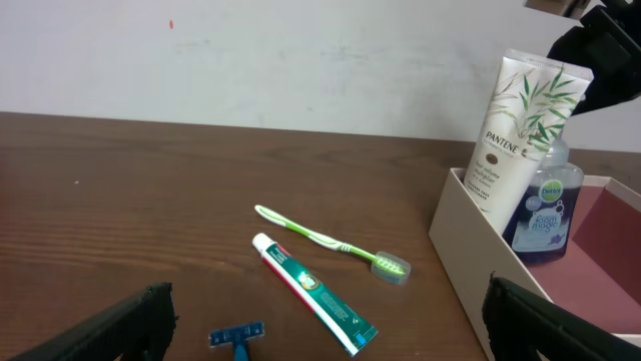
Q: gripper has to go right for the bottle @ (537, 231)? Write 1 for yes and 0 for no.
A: 1
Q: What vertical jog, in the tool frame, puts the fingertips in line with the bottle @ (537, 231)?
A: Down by 4.3 inches.
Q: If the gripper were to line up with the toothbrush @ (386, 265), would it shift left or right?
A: Right.
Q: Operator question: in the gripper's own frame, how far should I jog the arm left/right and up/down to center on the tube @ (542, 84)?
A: Right by 6.7 inches, then up by 1.2 inches.
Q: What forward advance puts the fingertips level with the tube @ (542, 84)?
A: Roughly 7.2 inches.
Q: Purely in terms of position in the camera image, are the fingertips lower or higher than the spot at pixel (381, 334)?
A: Higher.
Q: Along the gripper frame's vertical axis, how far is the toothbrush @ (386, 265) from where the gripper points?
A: Down by 5.6 inches.
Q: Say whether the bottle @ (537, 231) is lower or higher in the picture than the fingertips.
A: Higher.
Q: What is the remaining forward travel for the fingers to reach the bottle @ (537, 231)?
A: Roughly 7.5 inches.
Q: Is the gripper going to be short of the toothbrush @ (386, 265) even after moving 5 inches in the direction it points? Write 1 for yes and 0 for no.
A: 1
